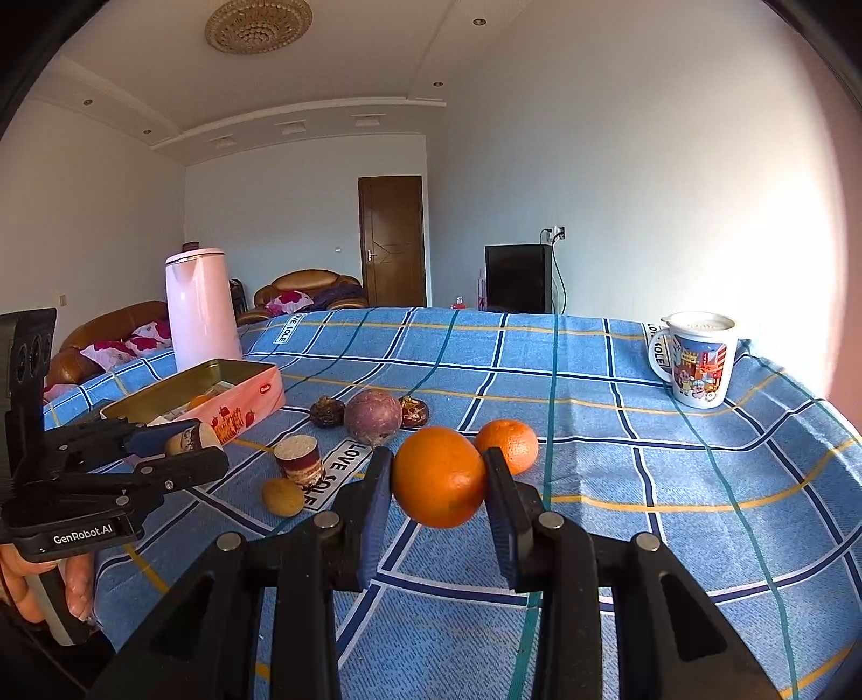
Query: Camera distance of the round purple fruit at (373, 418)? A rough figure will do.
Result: Roughly 10 in from the viewpoint.
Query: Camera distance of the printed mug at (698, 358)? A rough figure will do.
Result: Roughly 11 in from the viewpoint.
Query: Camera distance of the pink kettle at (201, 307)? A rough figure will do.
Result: Roughly 18 in from the viewpoint.
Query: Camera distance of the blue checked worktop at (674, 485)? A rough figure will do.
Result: Roughly 7 in from the viewpoint.
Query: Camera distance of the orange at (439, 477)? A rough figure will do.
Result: Roughly 4 in from the viewpoint.
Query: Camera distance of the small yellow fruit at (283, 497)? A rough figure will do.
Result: Roughly 7 in from the viewpoint.
